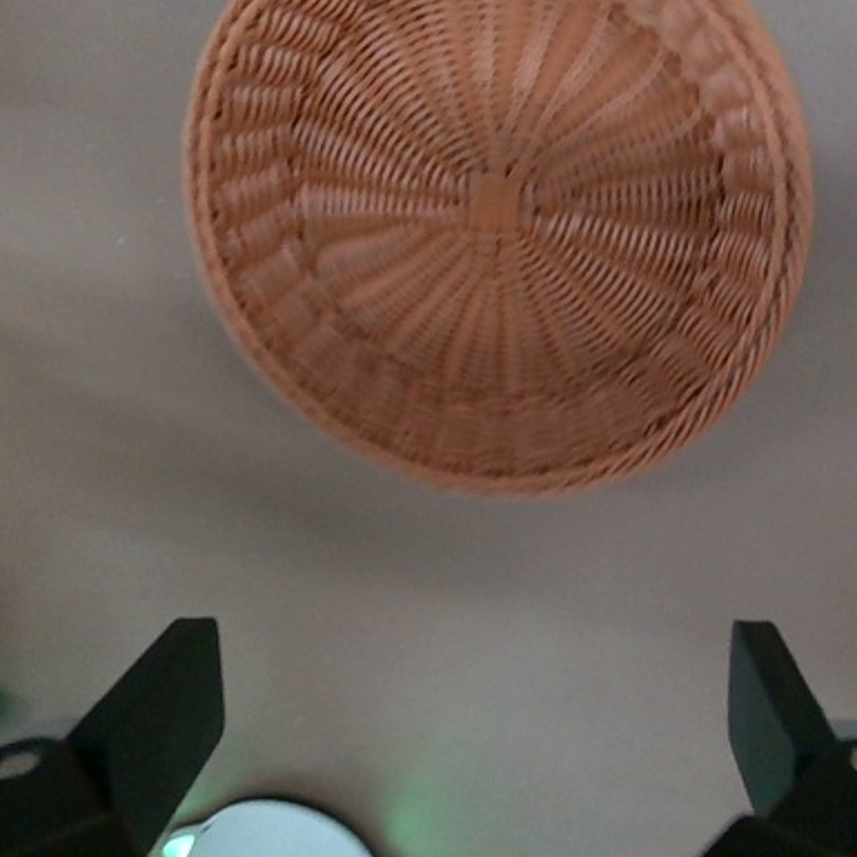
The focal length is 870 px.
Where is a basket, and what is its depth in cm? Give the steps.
Location: (499, 185)
Edges: (214, 35), (783, 320)
Size in pixels = √((783 − 214)² + (320 − 35)²) = 636 px
Real size ≈ 28.5 cm
Depth = focal length × real size ÷ size in pixels = 870 × 28.5 ÷ 636 = 39.0 cm
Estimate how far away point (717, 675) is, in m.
0.55
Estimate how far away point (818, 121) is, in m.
0.41
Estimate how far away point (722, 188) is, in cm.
41.9
